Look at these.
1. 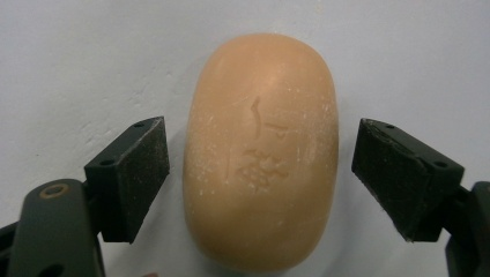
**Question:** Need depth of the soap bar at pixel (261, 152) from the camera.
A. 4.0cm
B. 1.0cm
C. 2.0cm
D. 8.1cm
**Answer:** D

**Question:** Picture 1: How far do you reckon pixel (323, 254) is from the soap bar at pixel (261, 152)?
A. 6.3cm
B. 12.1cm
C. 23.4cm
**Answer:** A

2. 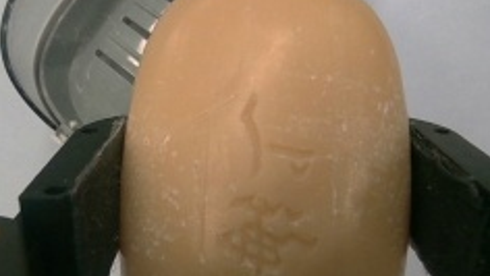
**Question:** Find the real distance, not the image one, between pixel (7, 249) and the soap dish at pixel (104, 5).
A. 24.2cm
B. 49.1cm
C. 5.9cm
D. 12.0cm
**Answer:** D

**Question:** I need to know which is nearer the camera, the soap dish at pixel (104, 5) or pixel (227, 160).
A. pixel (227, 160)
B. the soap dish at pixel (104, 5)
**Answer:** A

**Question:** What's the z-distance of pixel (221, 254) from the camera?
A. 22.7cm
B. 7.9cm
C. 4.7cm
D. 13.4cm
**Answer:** B

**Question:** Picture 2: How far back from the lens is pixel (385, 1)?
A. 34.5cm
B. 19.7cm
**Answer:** B

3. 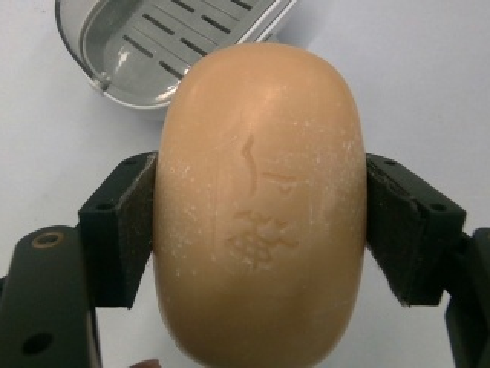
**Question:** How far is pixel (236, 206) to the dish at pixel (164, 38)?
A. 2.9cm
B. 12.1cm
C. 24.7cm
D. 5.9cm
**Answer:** B

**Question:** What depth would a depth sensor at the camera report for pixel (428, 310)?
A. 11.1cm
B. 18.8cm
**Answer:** B

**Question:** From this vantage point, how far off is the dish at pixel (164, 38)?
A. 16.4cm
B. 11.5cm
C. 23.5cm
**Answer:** A

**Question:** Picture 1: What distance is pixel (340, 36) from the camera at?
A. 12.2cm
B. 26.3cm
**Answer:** A

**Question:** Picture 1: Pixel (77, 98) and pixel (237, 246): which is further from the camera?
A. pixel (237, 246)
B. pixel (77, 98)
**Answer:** B

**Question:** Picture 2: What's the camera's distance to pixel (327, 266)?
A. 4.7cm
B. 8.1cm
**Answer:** B

